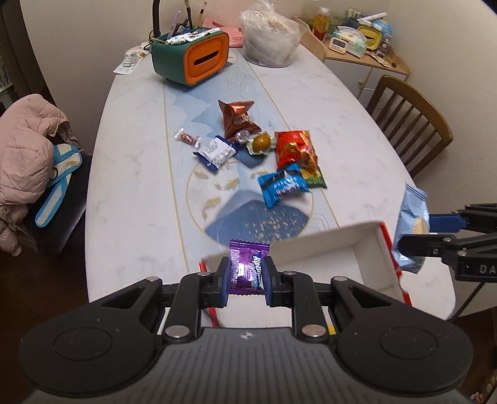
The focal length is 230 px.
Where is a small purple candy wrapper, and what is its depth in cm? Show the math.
Location: (248, 267)
Opposite edges: (243, 295), (250, 241)
Size in pixels = √((250 - 243)² + (295 - 241)²) = 54 px
Physical size ≈ 3.8 cm
Distance from the camera = focal length · physical size / size in pixels = 230 · 3.8 / 54 = 16.2 cm
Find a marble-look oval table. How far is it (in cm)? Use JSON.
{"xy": [134, 174], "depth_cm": 44.3}
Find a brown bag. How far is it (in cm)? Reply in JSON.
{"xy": [238, 118], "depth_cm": 47.7}
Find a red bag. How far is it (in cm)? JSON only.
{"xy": [295, 149], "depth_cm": 44.3}
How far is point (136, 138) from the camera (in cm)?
49.0
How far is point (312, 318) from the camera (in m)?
0.066
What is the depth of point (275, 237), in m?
0.410
